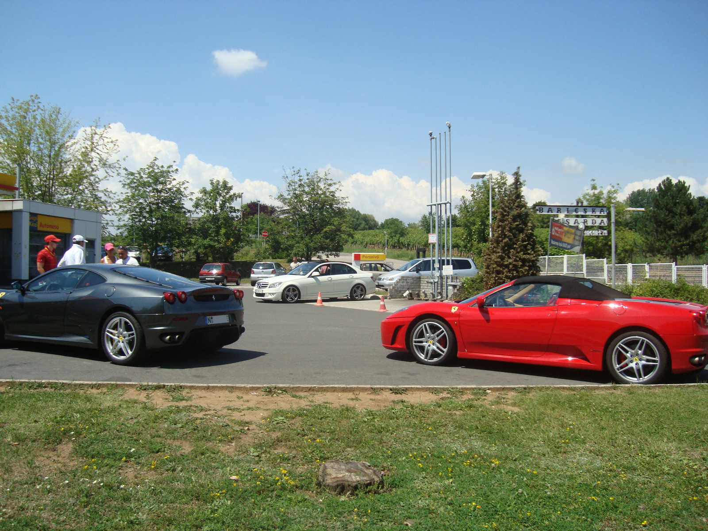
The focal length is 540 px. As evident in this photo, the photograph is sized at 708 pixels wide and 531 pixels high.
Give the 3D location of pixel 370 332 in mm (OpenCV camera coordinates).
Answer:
(353, 1434, 11375)

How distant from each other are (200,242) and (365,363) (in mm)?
41659

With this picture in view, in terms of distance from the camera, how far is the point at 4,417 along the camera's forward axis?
168 inches

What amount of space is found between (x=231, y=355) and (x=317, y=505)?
5329 millimetres

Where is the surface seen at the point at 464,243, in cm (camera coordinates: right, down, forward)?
(1059, -210, 5134)

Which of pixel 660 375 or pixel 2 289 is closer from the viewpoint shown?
pixel 660 375

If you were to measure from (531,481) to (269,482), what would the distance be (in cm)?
160

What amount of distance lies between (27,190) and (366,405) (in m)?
41.2

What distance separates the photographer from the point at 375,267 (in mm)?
33062

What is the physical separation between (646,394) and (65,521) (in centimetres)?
528

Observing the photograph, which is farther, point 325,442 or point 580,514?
point 325,442

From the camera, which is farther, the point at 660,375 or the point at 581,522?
the point at 660,375

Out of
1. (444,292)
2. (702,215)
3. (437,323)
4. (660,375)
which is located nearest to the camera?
(660,375)

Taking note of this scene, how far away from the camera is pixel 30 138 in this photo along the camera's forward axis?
37.8m

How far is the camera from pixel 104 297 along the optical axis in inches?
278

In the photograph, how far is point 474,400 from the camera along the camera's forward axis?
532 cm

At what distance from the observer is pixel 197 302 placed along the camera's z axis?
7160 mm

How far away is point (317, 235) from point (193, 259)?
511 inches

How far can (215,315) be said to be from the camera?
733 centimetres

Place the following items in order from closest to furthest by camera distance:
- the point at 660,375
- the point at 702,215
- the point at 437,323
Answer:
the point at 660,375 → the point at 437,323 → the point at 702,215

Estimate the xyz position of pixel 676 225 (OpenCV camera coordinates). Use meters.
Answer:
(28.05, -3.45, 46.56)

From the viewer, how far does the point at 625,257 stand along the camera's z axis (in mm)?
47375

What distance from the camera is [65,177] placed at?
128 feet
